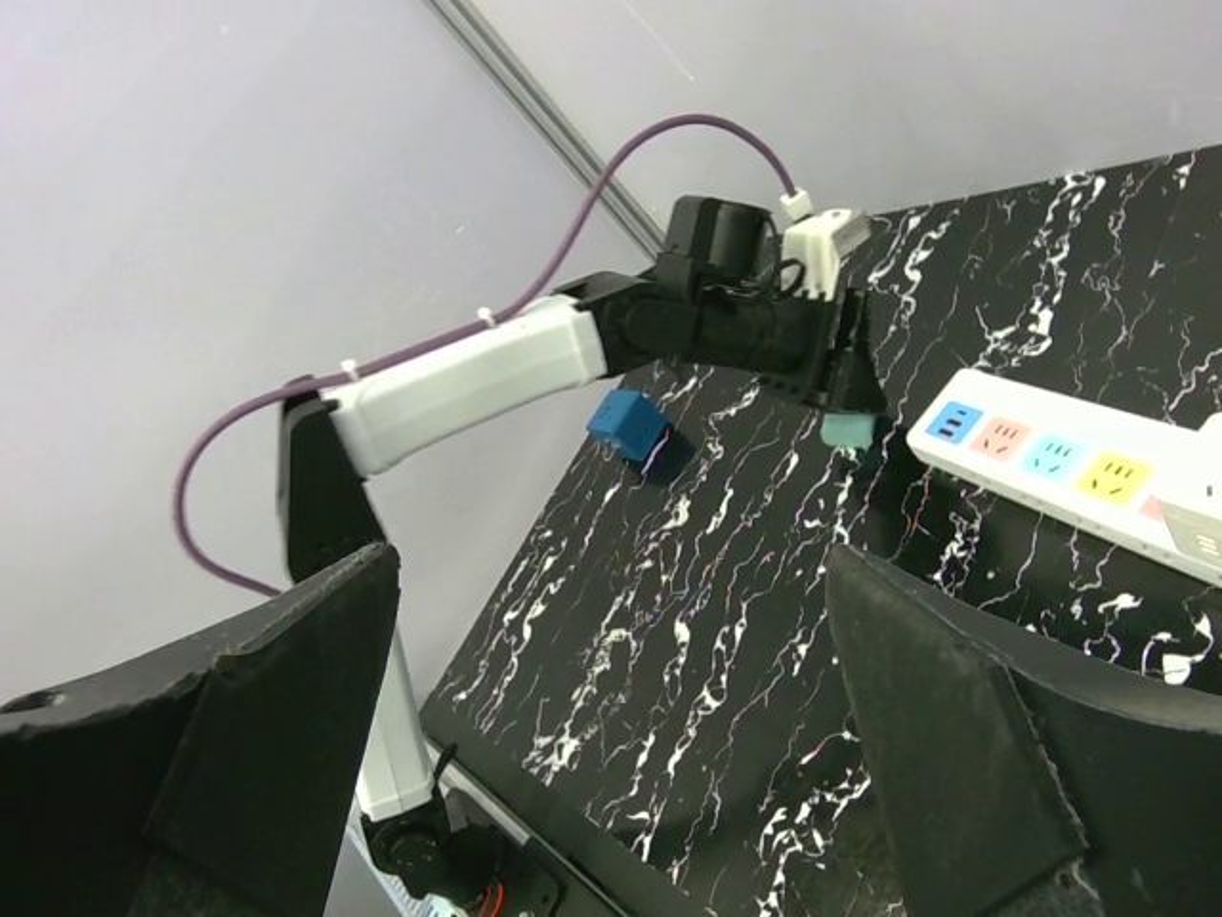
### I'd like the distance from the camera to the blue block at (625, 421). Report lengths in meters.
0.843

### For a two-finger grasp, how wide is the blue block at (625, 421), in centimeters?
7.8

